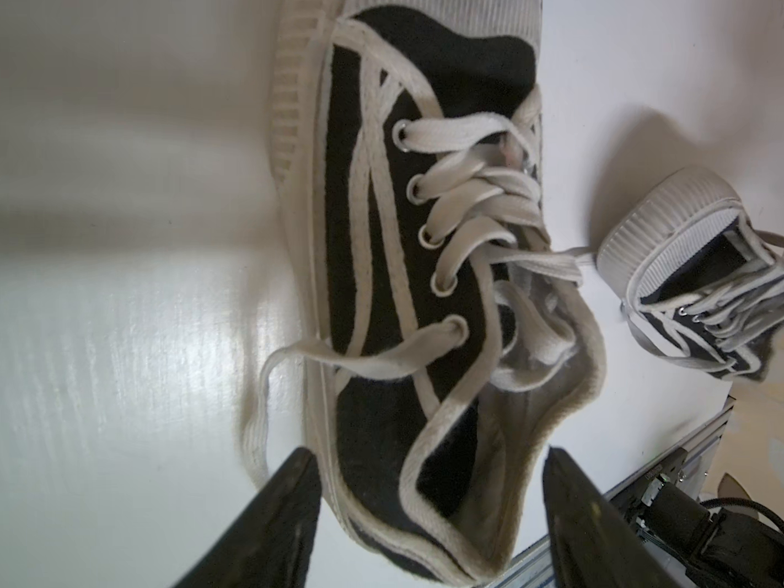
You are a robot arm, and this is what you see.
Input: How far is the shoe located at (x=703, y=283) from the end effector fingertips, in mm?
Output: My estimate: 244 mm.
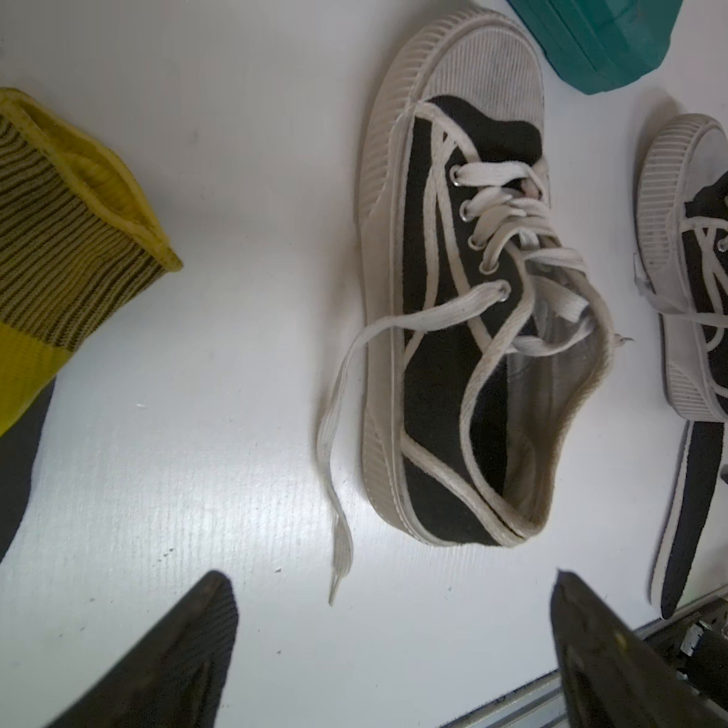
Input: How far is the shoe located at (x=485, y=335) from the end effector fingertips, in mm?
Output: My estimate: 94 mm.
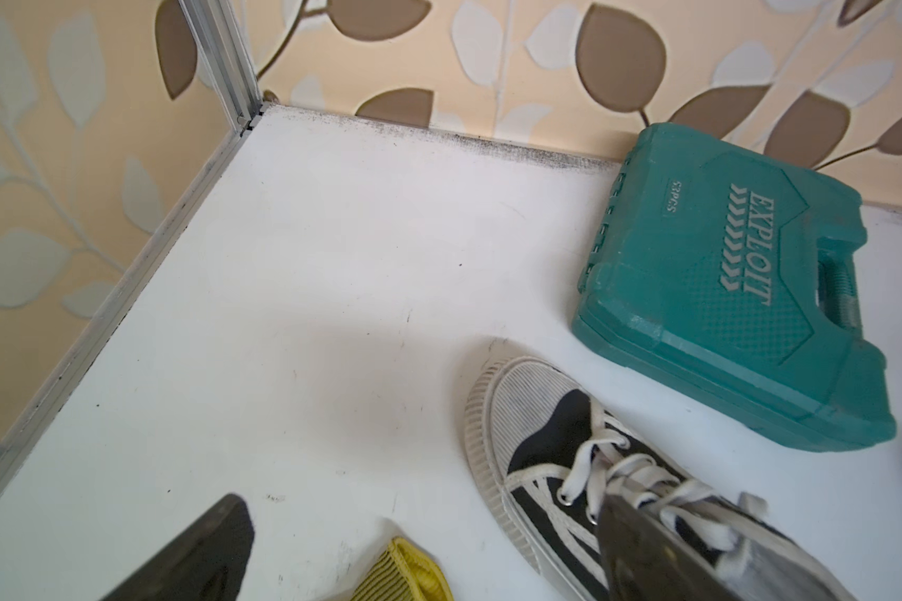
Input: How far is the shoe located at (x=552, y=453) from the end effector fingertips, in mm?
Output: My estimate: 137 mm.
